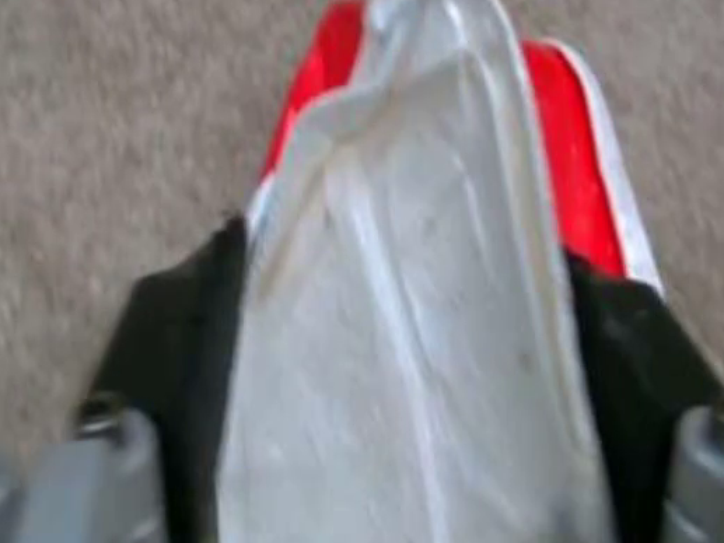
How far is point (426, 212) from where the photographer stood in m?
0.131

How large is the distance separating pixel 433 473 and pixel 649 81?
136 millimetres

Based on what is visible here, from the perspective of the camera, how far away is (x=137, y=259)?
0.520ft

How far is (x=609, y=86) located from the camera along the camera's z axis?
8.08 inches

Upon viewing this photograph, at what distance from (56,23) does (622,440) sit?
15.9 cm

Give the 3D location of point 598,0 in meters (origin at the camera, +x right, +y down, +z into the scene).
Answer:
(0.075, -0.064, 0.217)

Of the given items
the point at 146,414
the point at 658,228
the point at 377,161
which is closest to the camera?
the point at 146,414

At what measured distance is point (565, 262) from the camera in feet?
0.388

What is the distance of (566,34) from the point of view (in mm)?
210

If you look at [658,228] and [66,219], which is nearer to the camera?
[66,219]

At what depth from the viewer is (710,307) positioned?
0.603ft

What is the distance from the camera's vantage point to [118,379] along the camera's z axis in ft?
0.289

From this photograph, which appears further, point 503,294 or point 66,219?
point 66,219

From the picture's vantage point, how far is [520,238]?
0.122m

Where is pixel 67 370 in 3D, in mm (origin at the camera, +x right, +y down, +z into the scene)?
(-65, 16, 146)

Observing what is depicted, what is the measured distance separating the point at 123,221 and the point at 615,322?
11.3cm

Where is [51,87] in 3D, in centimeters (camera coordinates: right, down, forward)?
(-8.0, -3.5, 17.1)

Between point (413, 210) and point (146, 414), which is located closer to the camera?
point (146, 414)

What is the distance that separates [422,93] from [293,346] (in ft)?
0.149

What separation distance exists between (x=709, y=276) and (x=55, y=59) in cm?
18.0

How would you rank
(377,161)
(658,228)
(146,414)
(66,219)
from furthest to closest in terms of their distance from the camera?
(658,228) > (66,219) > (377,161) > (146,414)

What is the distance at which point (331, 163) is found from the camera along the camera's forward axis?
5.48 inches

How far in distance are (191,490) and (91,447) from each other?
1.6cm
